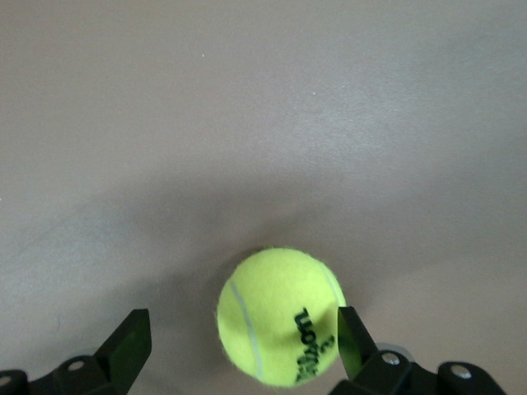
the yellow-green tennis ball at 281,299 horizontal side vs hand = right
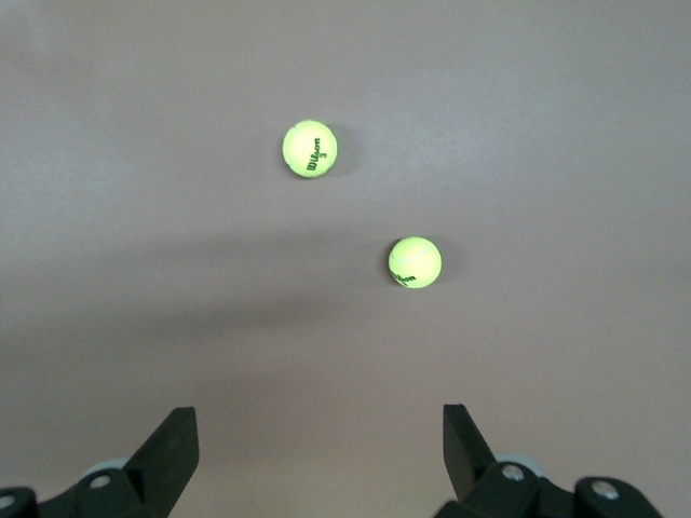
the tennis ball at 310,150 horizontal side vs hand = left
